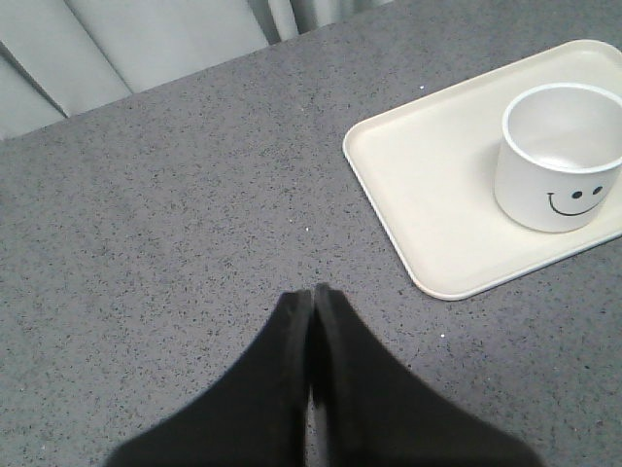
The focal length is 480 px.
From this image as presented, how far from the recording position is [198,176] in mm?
524

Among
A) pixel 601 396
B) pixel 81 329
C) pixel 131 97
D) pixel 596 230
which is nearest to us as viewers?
pixel 601 396

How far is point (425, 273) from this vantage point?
0.405m

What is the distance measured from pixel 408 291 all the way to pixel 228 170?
23.8cm

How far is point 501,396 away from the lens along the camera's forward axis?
13.51 inches

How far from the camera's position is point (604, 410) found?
326 millimetres

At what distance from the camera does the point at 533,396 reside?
339 millimetres

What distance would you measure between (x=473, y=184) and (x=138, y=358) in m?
0.339

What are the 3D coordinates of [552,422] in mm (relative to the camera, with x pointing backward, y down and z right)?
(-328, 144, 164)

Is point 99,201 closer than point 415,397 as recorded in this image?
No

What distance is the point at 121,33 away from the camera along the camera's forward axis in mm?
575

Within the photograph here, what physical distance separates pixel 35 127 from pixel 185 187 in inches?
10.23

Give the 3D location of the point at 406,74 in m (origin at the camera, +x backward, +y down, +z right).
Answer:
(-0.555, -0.159, 0.110)

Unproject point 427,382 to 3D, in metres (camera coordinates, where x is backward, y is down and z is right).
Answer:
(-0.358, 0.128, 0.086)

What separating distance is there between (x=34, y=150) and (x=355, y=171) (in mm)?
415

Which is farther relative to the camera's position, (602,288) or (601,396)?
(602,288)

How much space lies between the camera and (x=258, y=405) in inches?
2.70

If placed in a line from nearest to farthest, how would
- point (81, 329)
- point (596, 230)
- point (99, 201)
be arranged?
1. point (596, 230)
2. point (81, 329)
3. point (99, 201)

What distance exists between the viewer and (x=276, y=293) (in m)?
0.424

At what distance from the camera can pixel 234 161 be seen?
0.528 m

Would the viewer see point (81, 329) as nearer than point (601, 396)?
No

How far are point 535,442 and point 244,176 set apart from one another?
13.79 inches

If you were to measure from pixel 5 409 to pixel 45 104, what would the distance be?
368mm
